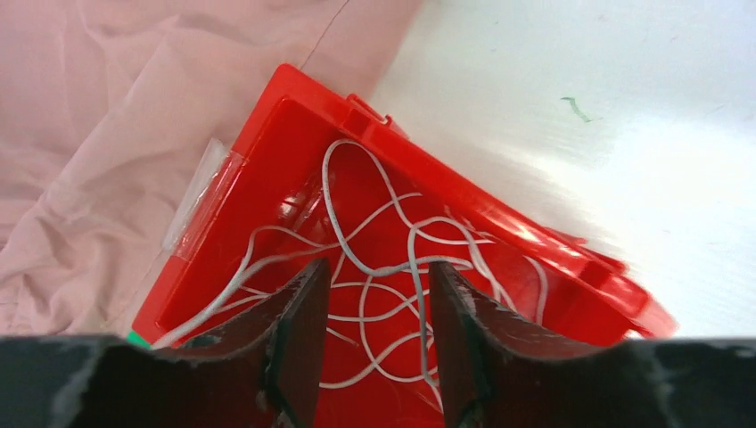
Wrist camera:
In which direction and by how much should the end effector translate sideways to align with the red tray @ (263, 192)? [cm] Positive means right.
-4.5
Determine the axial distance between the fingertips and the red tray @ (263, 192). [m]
0.023
